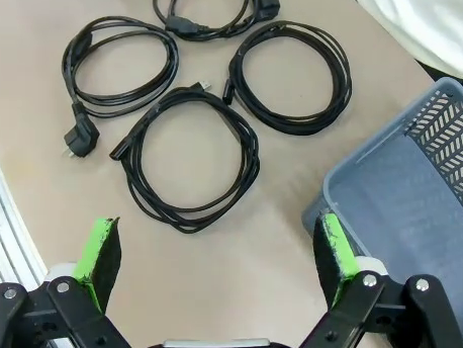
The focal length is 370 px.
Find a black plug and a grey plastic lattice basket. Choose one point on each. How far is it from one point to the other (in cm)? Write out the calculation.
Black plug: pixel (82, 139), depth ≈ 41.8 cm
Grey plastic lattice basket: pixel (432, 198), depth ≈ 41.7 cm
Gap in the image plane ≈ 45.3 cm
Depth gap = 41.8 − 41.7 = 0.1 cm
Straight-line distance = √(gap in the image plane² + depth gap²) = √(45.3² + 0.1²) = 45.3 cm
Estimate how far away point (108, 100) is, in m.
0.465
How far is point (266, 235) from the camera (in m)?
0.404
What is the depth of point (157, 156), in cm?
44.5
